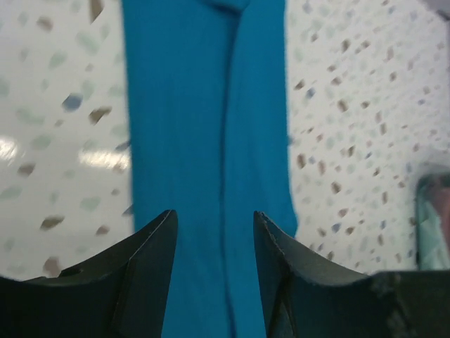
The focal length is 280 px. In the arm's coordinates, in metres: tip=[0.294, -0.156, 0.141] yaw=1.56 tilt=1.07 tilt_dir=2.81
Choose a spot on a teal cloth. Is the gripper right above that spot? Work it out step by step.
Teal cloth: at (205, 59)
Going straight down, the gripper lands at: (150, 213)
Error right in the image: about 0.050 m
Error up in the image: about 0.165 m
Image right, in the arm's axes = (cos(yaw), sin(yaw)) = (cos(1.56), sin(1.56)) = (0.011, 1.000)
Image up, in the arm's axes = (-sin(yaw), cos(yaw)) = (-1.000, 0.011)
Move = error right * image right + error up * image up = 0.050 * (0.011, 1.000) + 0.165 * (-1.000, 0.011) = (-0.164, 0.052) m
Target = tip + move = (0.294, -0.156) + (-0.164, 0.052) = (0.130, -0.104) m
Length of the move = sqrt((-0.164)^2 + 0.052^2) = 0.172 m
Lined up (within 0.02 m)? 0.172 >= 0.02, so no
